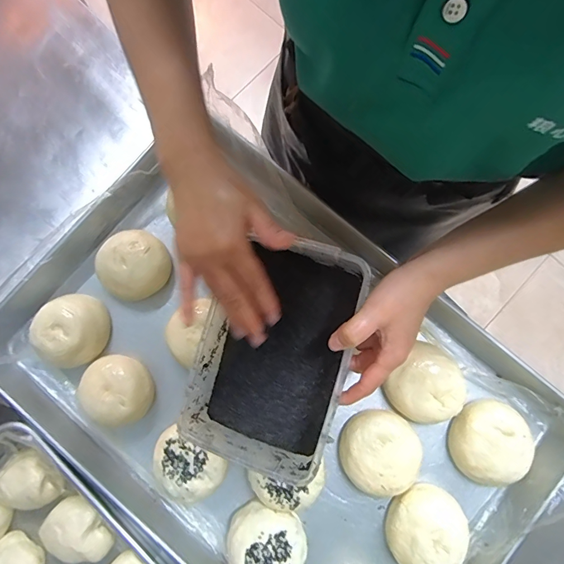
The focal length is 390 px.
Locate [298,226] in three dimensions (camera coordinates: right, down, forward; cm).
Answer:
(2.1, -6.9, 49.1)

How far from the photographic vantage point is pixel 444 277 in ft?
1.124

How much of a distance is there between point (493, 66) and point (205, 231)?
8.62 inches

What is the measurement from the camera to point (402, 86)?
23.3 centimetres

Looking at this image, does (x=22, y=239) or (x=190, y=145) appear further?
(x=22, y=239)

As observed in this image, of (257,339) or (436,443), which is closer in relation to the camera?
(257,339)

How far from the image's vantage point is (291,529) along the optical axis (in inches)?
16.63

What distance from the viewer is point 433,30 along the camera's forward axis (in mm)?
200

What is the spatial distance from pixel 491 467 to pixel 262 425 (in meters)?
0.262

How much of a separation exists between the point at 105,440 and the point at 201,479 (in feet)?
0.425

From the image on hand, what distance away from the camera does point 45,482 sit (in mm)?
436

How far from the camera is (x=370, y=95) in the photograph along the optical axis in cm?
25.3

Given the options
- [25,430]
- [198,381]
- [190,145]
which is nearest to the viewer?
[190,145]

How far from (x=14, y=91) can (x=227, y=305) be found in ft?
1.508

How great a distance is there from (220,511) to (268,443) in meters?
0.139

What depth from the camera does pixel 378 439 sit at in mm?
439

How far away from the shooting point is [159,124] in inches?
13.19

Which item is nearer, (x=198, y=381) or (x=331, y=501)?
(x=198, y=381)

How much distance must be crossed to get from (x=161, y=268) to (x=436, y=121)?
0.343m

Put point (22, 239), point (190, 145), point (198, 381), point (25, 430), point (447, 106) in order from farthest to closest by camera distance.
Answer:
point (22, 239) → point (25, 430) → point (198, 381) → point (190, 145) → point (447, 106)

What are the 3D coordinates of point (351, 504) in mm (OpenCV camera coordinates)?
(83, 264, 467)

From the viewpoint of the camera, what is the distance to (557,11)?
0.168 m

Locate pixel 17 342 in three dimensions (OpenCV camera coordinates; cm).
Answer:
(-32.4, 7.4, 48.2)
